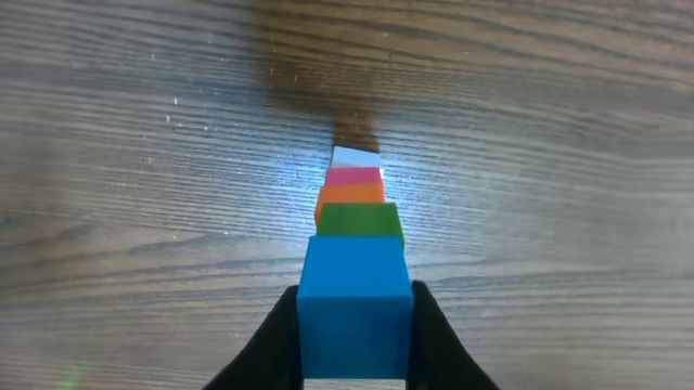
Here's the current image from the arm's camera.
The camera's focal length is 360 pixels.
Need to align with the blue cube @ [356, 293]: what's my horizontal and vertical correction? Answer in inches.
=> 0.1 inches to the right, 0.7 inches up.
